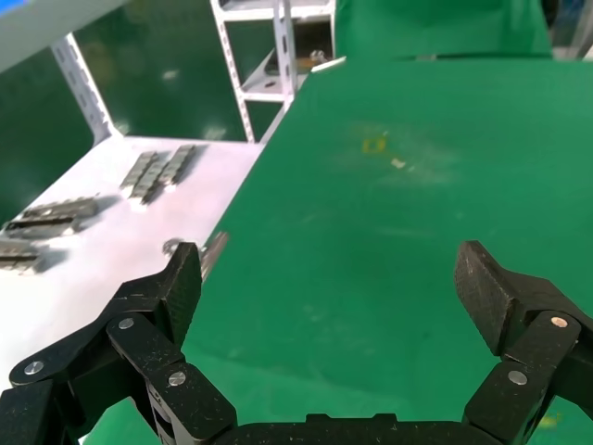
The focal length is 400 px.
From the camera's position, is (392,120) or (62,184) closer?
(392,120)

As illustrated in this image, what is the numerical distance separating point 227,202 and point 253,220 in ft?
0.68

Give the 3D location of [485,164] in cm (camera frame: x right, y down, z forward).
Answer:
(23.8, -7.3, 50.7)

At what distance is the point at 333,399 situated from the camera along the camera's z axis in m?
0.30

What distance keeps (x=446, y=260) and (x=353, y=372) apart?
0.16 meters

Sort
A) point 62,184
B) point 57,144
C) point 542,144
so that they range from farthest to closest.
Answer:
point 57,144, point 62,184, point 542,144

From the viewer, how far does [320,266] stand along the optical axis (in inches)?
15.92

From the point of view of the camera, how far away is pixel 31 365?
9.4 centimetres

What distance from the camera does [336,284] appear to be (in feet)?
1.27

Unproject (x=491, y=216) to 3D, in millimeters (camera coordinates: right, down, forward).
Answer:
(215, -7, 441)

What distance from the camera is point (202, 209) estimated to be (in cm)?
65.3

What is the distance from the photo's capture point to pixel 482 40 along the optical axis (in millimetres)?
1282

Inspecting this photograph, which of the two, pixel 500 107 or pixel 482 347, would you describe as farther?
pixel 500 107

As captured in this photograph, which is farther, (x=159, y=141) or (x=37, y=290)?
(x=159, y=141)

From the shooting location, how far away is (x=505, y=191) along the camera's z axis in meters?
0.47

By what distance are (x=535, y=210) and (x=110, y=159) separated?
73.8 centimetres

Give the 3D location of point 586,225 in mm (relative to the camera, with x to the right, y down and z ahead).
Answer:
(304, 3, 418)

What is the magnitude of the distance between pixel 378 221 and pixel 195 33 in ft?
11.48

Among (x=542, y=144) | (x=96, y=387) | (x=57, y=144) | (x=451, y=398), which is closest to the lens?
(x=96, y=387)

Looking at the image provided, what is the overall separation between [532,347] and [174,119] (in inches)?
100.66

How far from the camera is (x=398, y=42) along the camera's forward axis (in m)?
1.31

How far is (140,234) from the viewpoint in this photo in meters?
0.63

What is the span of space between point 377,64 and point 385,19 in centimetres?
65.0
